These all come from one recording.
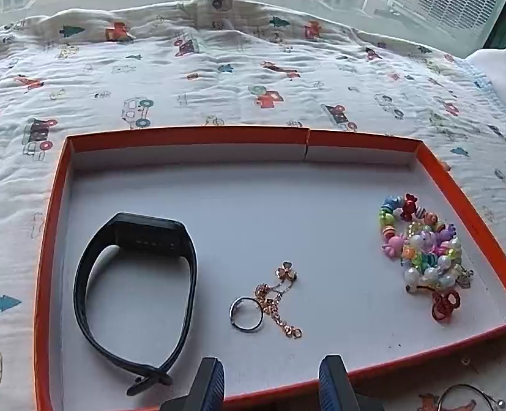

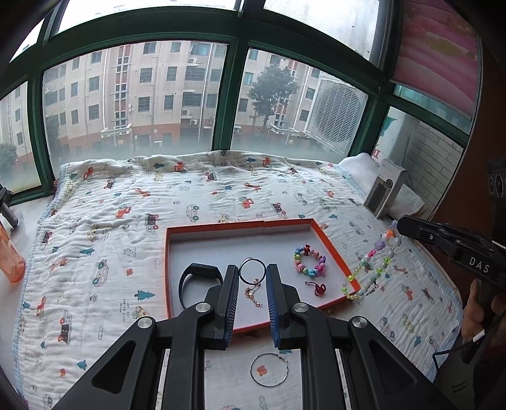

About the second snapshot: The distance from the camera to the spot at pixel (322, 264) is 33.1 cm.
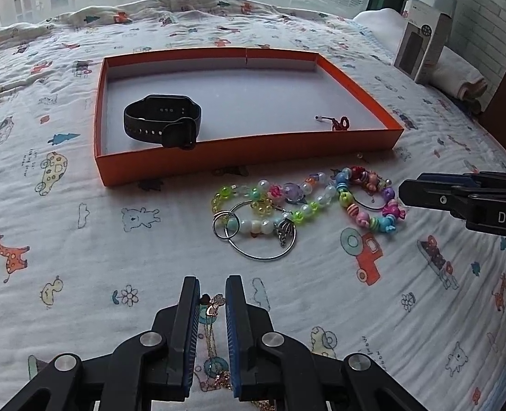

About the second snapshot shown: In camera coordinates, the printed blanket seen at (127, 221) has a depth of 33.3 cm.
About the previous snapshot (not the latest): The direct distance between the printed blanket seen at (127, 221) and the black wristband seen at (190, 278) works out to 18.8 cm.
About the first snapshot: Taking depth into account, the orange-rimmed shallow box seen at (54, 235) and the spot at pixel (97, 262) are 3.1 cm apart.
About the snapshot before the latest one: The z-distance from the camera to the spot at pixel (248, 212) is 43.2 cm.
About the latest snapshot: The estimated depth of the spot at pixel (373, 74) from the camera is 45.1 cm.
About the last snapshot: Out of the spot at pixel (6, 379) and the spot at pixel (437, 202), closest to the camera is the spot at pixel (6, 379).
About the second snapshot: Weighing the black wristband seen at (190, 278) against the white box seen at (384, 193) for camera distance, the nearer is the black wristband.
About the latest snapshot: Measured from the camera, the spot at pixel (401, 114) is 36.2 cm away.
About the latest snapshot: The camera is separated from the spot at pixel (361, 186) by 24.1 cm.
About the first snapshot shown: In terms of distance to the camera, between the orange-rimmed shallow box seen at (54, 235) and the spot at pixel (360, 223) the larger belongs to the spot at pixel (360, 223).
